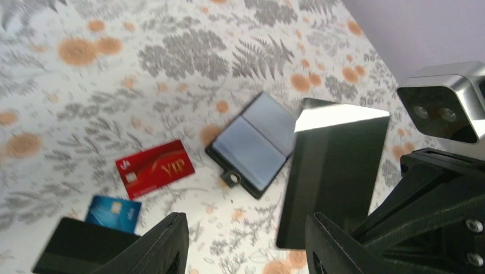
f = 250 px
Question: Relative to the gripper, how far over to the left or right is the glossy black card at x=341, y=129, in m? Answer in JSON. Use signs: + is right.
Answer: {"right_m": 0.049}

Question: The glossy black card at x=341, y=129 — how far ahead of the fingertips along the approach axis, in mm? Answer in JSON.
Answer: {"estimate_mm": 50}

